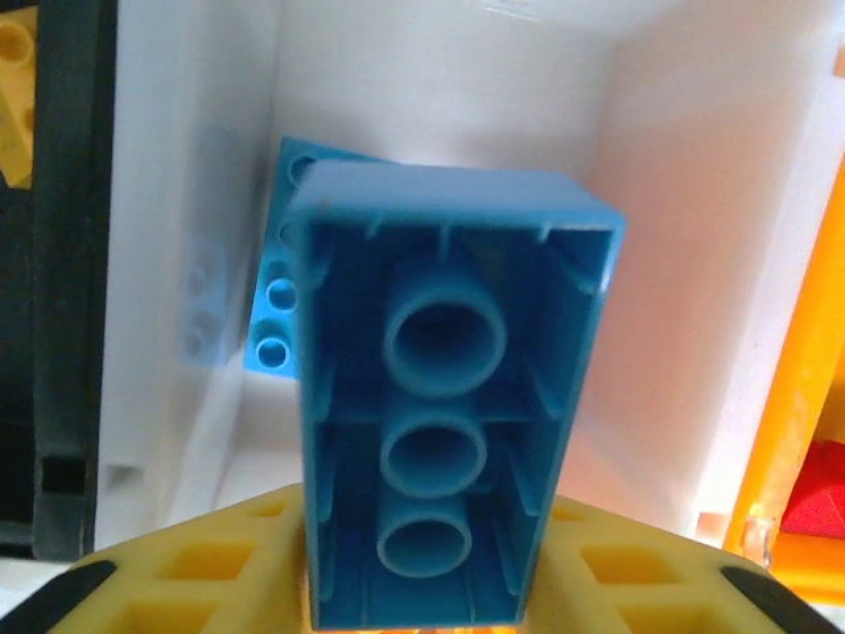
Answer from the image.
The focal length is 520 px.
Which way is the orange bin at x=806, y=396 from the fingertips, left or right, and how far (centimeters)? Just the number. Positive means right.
+7.4

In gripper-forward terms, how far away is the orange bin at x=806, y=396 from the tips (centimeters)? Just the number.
1.4

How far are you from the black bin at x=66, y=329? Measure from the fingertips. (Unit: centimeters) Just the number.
6.6

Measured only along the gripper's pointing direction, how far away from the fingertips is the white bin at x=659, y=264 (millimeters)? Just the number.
49

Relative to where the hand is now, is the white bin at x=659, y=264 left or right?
right

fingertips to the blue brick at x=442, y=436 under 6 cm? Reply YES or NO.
YES.

